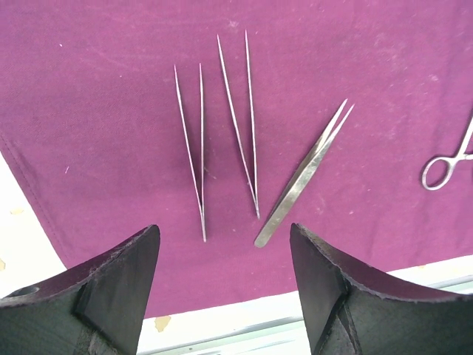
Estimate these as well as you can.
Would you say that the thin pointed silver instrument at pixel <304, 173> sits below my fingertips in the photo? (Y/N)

N

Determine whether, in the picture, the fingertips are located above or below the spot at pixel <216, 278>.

above

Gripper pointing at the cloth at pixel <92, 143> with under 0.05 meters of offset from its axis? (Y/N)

N

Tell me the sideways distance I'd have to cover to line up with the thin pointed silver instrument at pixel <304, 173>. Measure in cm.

right 5.5 centimeters

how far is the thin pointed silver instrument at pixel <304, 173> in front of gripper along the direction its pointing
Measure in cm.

6.4 centimeters

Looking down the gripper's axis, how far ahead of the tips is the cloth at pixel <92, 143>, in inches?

2.7 inches

